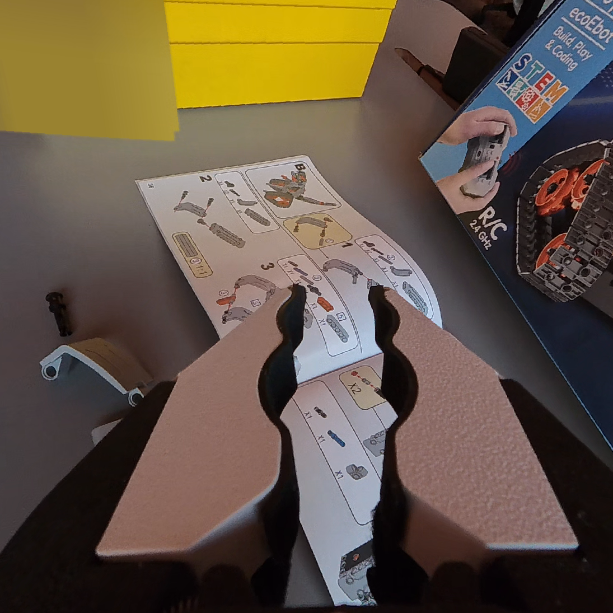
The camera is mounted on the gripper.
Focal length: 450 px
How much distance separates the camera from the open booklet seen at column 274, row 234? about 28.5 cm
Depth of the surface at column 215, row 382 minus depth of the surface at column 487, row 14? about -277.3 cm
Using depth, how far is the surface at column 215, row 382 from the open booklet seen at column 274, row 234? about 19.8 cm
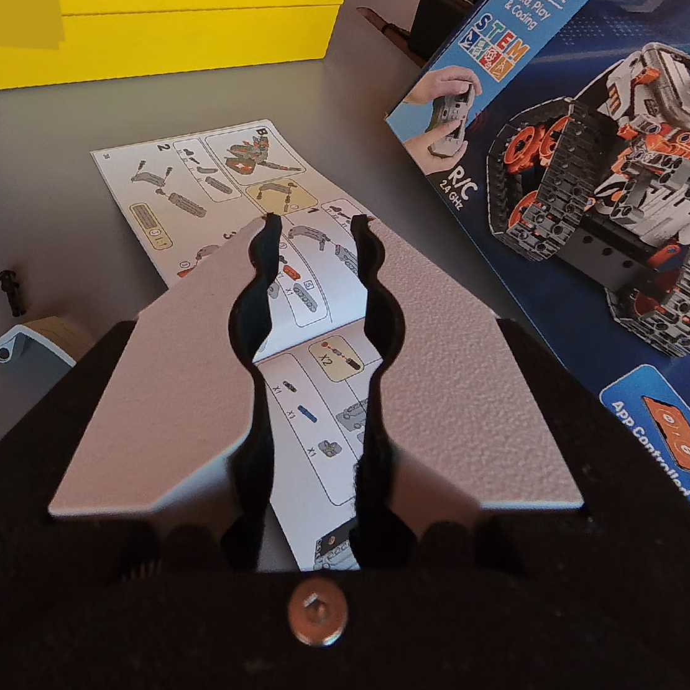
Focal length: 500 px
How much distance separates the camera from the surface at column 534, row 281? about 25.2 cm
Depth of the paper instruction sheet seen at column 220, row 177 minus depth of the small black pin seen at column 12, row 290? about 7.5 cm
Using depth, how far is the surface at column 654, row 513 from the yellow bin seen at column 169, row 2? about 38.1 cm
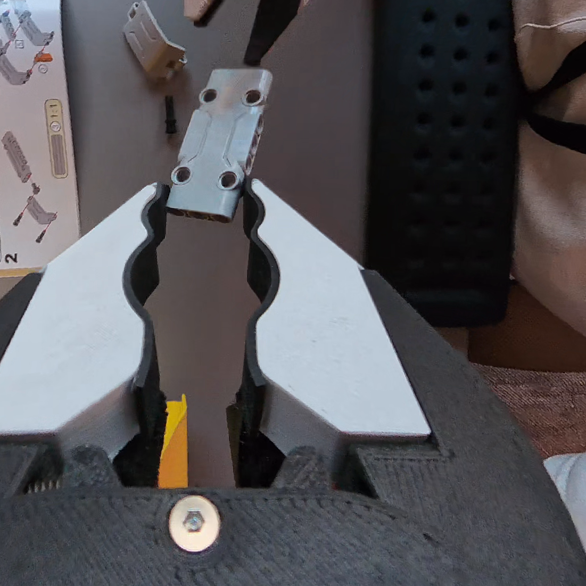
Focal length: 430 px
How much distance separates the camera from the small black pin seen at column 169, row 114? about 24.7 cm
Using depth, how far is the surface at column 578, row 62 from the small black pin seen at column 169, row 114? about 22.5 cm
